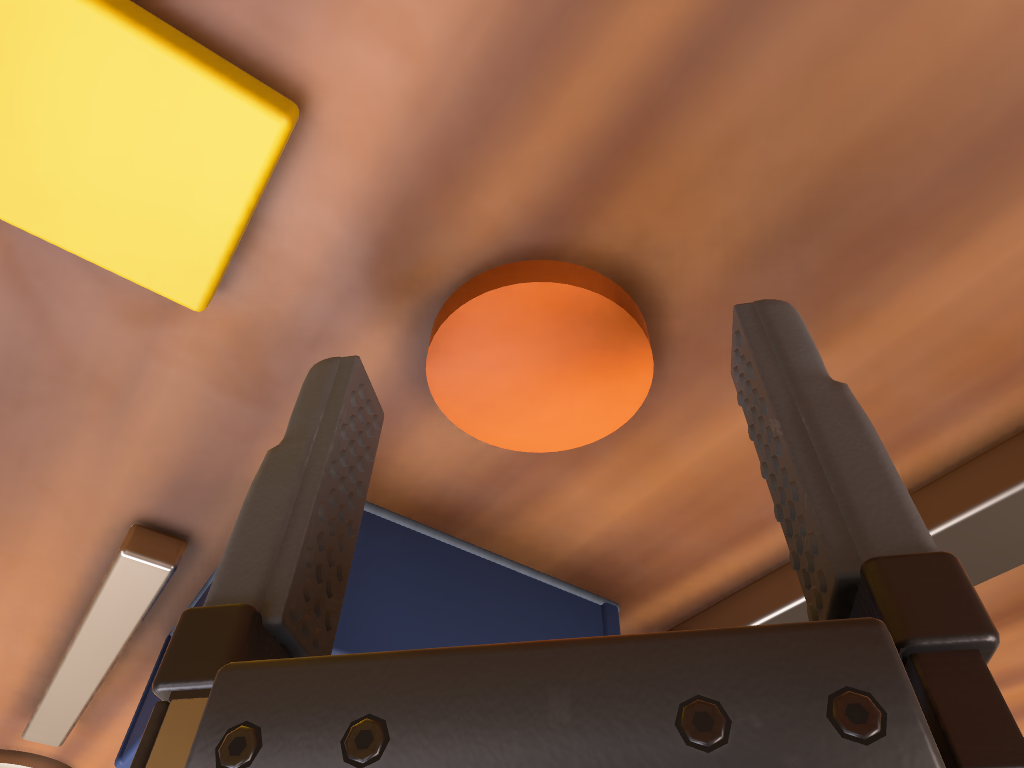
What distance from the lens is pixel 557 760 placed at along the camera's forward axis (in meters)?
0.06

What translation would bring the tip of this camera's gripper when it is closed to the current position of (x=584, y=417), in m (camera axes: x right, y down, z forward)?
(0.010, 0.012, 0.025)

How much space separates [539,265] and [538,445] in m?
0.05

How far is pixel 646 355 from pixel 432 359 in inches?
1.81

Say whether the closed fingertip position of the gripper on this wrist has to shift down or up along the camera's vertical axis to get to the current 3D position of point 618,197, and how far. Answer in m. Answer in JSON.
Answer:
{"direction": "up", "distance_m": 0.031}

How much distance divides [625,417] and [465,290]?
1.89 inches

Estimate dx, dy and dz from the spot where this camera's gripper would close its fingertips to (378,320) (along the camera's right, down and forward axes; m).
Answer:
(-0.036, -0.010, 0.020)

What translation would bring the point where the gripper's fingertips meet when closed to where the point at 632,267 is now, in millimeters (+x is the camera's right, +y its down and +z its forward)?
(18, -20, 10)

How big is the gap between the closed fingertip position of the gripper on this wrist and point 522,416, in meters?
0.03

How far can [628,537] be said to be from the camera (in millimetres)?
204

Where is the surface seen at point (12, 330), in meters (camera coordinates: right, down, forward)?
(-0.114, -0.012, 0.155)

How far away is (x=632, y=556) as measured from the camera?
0.21 metres

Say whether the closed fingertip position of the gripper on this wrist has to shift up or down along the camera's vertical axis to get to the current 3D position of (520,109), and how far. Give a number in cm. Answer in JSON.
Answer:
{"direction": "up", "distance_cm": 4.4}

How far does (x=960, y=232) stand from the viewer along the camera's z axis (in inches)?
5.22

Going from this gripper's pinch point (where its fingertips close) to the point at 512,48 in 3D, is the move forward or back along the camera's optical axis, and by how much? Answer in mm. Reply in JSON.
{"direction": "back", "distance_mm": 18}

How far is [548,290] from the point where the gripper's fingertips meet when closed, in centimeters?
1.5

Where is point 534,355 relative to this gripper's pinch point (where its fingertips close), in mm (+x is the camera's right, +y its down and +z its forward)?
(-2, -2, 13)

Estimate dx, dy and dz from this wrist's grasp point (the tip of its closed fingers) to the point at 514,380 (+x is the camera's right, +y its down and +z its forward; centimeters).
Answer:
(-0.6, 0.3, 1.8)

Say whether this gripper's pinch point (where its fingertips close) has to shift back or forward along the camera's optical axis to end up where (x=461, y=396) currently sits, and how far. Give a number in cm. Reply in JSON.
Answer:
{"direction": "forward", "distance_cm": 2.2}

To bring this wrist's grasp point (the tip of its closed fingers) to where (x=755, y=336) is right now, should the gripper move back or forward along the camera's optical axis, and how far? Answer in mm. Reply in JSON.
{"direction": "back", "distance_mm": 18}
